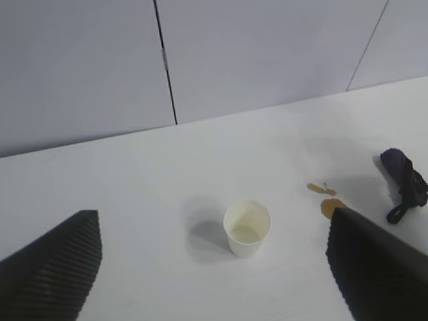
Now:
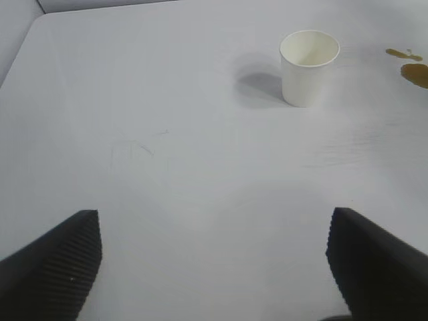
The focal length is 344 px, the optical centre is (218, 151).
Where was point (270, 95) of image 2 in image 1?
[217, 246]
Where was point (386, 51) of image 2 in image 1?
[308, 186]
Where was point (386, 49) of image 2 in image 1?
[307, 183]
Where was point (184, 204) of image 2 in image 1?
out of view
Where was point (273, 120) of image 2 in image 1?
[223, 275]
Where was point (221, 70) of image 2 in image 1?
[170, 220]
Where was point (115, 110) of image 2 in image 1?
hidden
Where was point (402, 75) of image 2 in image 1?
[322, 212]
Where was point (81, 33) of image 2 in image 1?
[26, 185]
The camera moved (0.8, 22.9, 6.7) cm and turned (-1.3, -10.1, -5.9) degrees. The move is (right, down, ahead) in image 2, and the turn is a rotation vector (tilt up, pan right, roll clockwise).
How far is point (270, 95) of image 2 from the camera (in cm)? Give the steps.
Same point in image 1: (217, 246)
Lens distortion: small
With the camera's turn undone = (217, 246) rotated by (1.3, 10.1, 5.9) degrees = (268, 241)
Disparity in y = 241 − 95 = 146 px
Pixels from centre = 241 − 151 = 90 px
Depth = (focal length × move down − pixels from centre × move ahead) / disparity = (344 × 22.9 − 90 × 6.7) / 146 = (7877.6 − 603) / 146 = 7274.6 / 146 = 49.8 cm
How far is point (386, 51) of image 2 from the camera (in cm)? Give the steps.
Same point in image 1: (308, 186)
Lens distortion: small
With the camera's turn undone = (308, 186) rotated by (1.3, 10.1, 5.9) degrees = (372, 193)
Disparity in y = 193 − 51 = 142 px
Pixels from centre = 193 − 151 = 42 px
Depth = (focal length × move down − pixels from centre × move ahead) / disparity = (344 × 22.9 − 42 × 6.7) / 142 = (7877.6 − 281.4) / 142 = 7596.2 / 142 = 53.5 cm
